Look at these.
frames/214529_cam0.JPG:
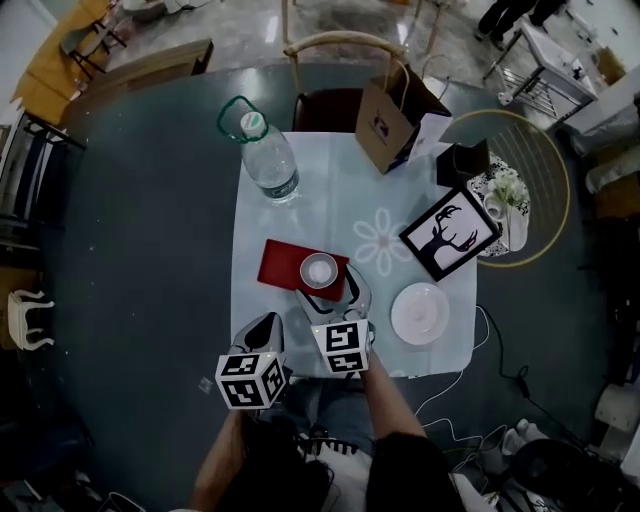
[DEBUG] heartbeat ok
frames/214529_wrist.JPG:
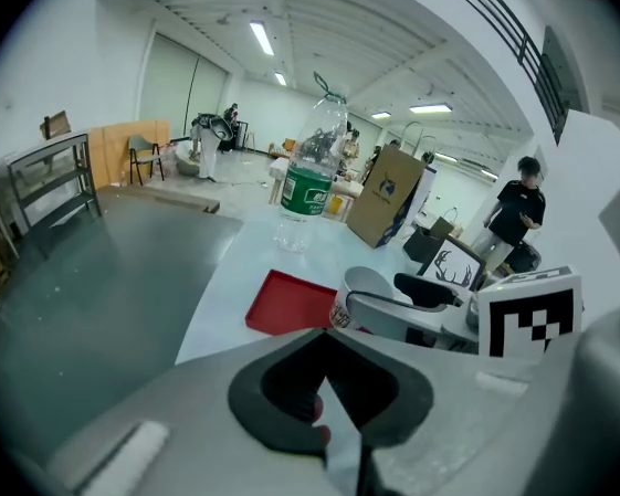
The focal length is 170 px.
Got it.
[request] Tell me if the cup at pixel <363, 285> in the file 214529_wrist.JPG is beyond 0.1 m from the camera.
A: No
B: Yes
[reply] B: Yes
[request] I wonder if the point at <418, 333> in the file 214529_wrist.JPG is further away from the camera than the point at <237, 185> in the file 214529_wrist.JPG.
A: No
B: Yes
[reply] A: No
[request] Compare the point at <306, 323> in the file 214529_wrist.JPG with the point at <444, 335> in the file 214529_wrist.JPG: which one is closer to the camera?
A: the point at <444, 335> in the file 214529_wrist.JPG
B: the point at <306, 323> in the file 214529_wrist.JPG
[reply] A: the point at <444, 335> in the file 214529_wrist.JPG
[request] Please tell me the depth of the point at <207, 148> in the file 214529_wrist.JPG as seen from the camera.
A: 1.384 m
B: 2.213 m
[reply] B: 2.213 m
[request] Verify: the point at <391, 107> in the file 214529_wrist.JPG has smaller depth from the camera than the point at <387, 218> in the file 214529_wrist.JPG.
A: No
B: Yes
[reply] A: No
